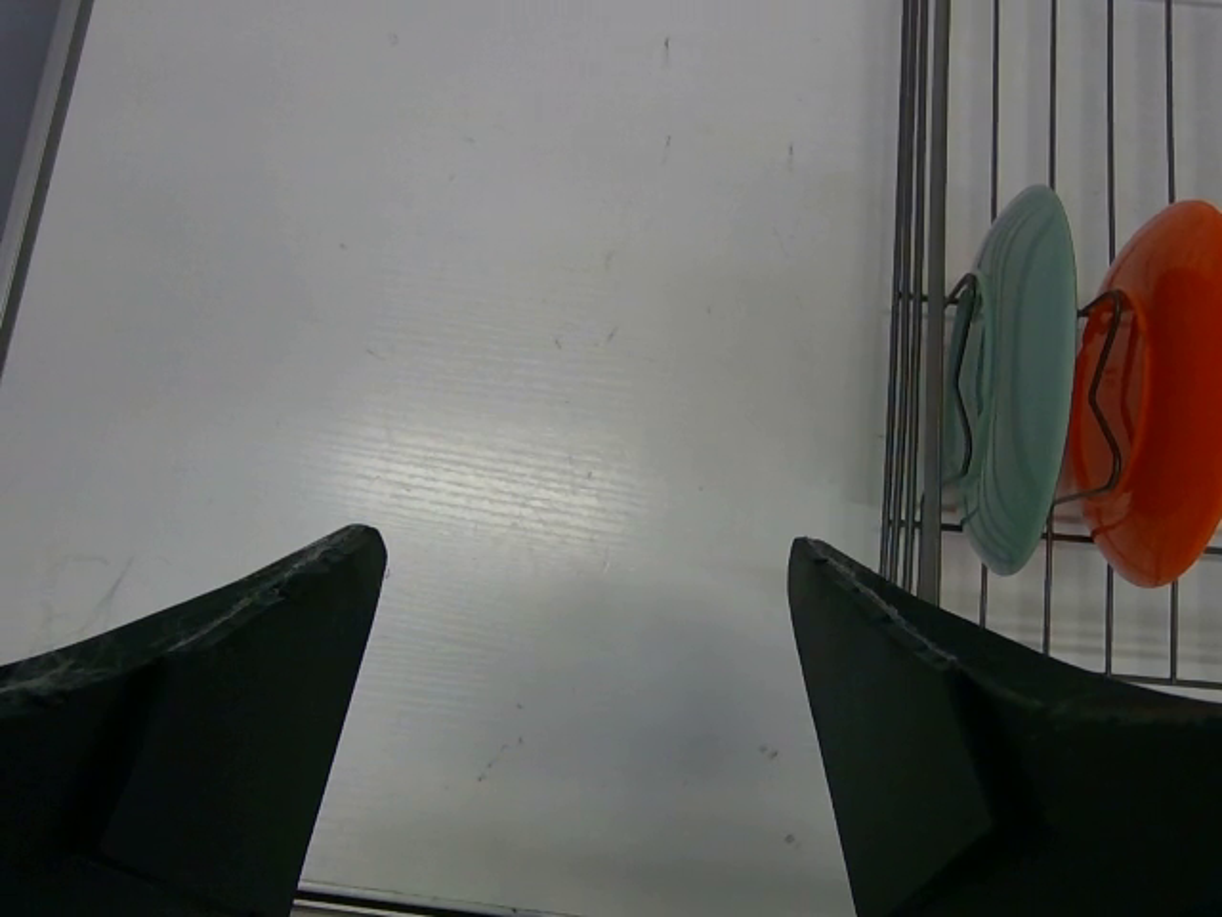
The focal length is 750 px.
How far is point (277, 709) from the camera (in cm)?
10.6
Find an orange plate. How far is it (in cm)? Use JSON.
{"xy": [1152, 524], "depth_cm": 26.4}
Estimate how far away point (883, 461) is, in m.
0.366
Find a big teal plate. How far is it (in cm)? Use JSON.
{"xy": [1016, 325], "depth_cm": 24.6}
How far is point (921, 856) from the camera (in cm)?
8.5
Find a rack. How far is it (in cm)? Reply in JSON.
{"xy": [909, 553], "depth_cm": 35.6}
